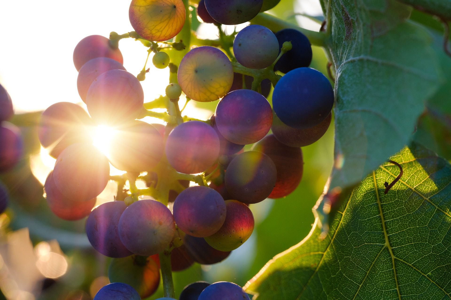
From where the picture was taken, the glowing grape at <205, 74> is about 13.8 centimeters away.
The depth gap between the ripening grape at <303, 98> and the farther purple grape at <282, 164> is 2.7 centimeters.
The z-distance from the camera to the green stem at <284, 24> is 16.7 centimeters.
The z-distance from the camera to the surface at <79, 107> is 16.3 centimeters.
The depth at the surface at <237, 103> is 13.5 centimeters.
